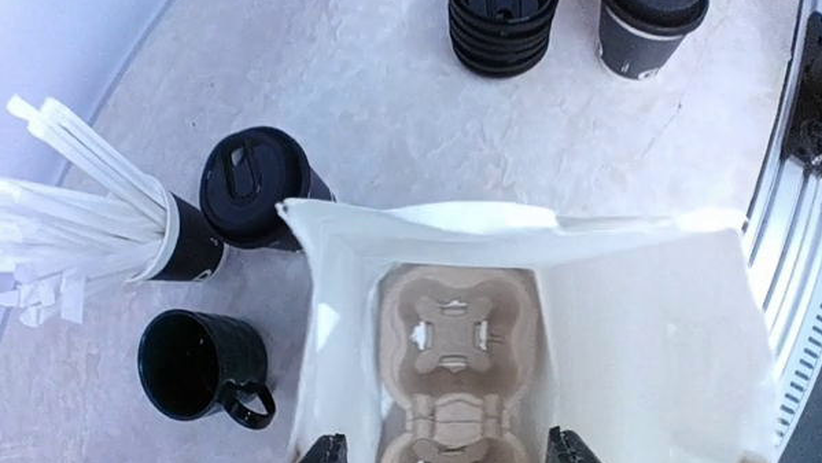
**Question:** Should a rope on the cup be pulled rightwards to centre it in the frame?
**Answer:** yes

**Question:** To get rid of the dark mug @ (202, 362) with a single half-width crop, which side should I cut away, left or right?
**Answer:** left

